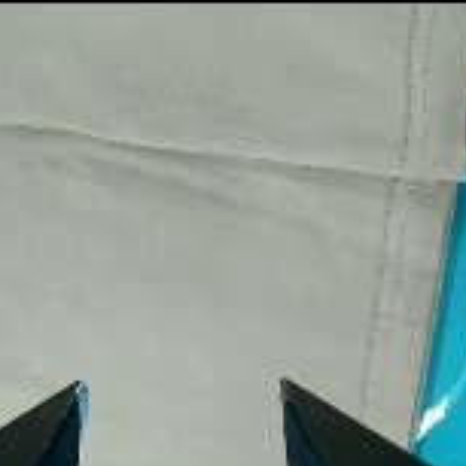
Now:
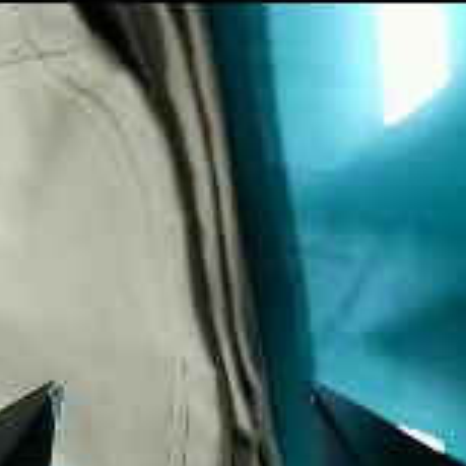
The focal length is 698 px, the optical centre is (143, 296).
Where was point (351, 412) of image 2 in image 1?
on the gripper
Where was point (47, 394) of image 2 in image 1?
on the gripper
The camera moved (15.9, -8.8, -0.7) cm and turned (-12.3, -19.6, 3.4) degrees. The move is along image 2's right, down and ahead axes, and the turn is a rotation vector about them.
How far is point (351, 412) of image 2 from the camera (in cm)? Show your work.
In image 1: it moves with the camera, so can't triangulate
Depth by eye: about 14.2 cm
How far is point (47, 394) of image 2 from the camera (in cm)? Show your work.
In image 1: it moves with the camera, so can't triangulate
Depth by eye: about 15.9 cm
